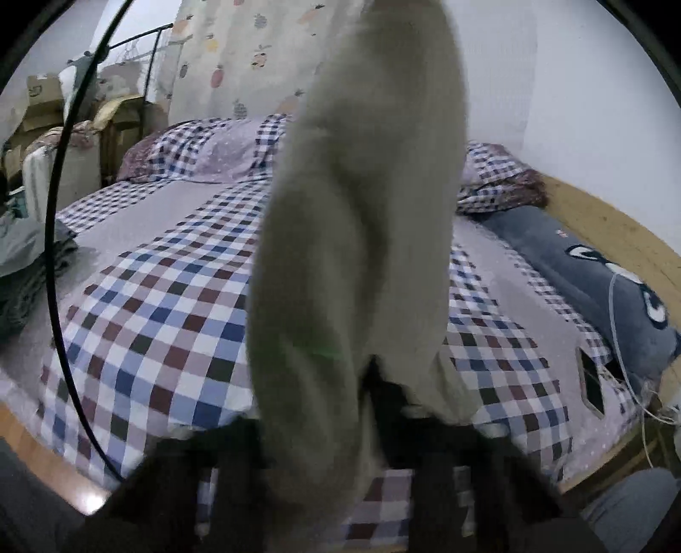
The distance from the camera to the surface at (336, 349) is eight centimetres.
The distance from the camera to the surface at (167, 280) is thirty centimetres.
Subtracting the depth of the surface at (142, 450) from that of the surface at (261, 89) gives eighty-seven centimetres.
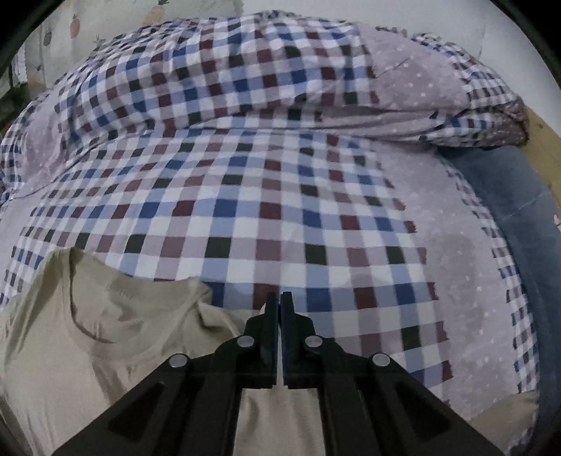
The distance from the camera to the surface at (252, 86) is thirty-one centimetres.
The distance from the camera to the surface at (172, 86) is twenty-nine centimetres.
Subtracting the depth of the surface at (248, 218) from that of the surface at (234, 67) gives five centimetres.
